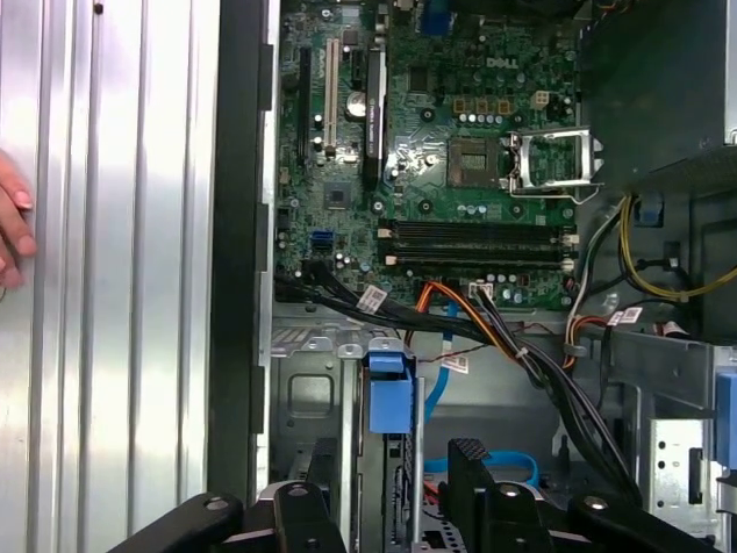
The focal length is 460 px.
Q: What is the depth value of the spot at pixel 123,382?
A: 37.8 cm
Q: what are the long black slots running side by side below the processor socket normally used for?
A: they're normally used for holding memory modules.
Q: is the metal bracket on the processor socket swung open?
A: yes, the bracket is flipped open away from the socket.
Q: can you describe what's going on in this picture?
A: an opened desktop computer case is in view, with a green circuit board at the top and bundles of cables running below it. black gripper fingers reach in from the bottom edge. on the left there's a ridged silvery metal surface with part of someone's hand at the edge.
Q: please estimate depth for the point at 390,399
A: 23.0 cm
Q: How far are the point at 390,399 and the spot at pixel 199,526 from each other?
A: 14.3 cm
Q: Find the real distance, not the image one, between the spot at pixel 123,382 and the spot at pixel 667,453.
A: 38.4 cm
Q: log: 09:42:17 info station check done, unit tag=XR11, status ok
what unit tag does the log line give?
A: XR11
